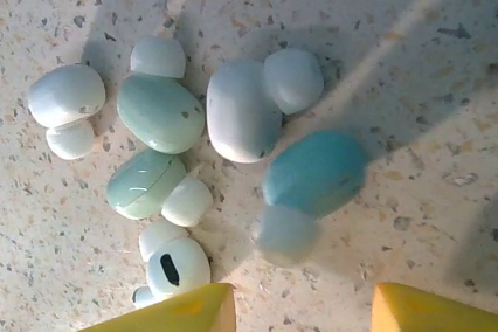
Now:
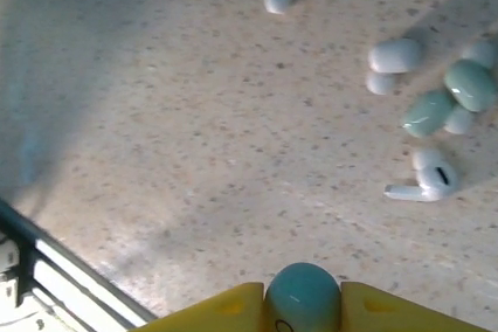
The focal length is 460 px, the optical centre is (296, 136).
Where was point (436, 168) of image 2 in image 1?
[163, 258]
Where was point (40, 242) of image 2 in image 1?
out of view
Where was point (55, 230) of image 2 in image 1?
out of view
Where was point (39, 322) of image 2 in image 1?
out of view
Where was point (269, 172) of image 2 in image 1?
[27, 296]
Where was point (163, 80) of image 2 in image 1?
out of view
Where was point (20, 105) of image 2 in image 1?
out of view
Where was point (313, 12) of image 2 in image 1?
out of view
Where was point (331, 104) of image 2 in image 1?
[49, 185]
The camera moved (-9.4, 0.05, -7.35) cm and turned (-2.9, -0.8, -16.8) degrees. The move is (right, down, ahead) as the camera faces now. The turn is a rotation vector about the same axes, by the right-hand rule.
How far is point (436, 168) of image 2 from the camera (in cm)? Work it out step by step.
In image 1: (163, 258)
Lens distortion: small
Corrected for the turn = (163, 258) rotated by (2.9, 0.8, 16.8) degrees = (145, 191)
Shift in x = 145 − 436 = -291 px
Pixels from centre = 145 − 296 = -151 px
Depth = (focal length × move right − pixels from centre × move ahead) ÷ shift = (460 × (-9.4) − (-151) × (-7.35)) ÷ (-291) = (-4324 − 1109.85) ÷ (-291) = -5433.85 ÷ (-291) = 18.7 cm
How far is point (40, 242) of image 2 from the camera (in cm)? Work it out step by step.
In image 1: out of view, so can't triangulate
Depth ≈ 37.9 cm
